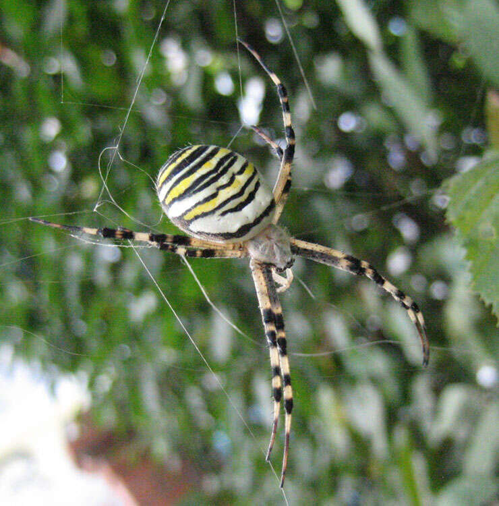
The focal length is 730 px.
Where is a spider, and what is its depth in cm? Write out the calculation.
Pixel: (246, 231)
Edges: (182, 150), (425, 363)
Size in pixels = √((425 − 182)² + (363 − 150)²) = 323 px
True size ≈ 3.5 cm
Distance from the camera = focal length × true size / size in pixels = 730 × 3.5 / 323 = 7.9 cm
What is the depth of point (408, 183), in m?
0.117
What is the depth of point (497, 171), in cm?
7.5
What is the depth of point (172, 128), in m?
0.113
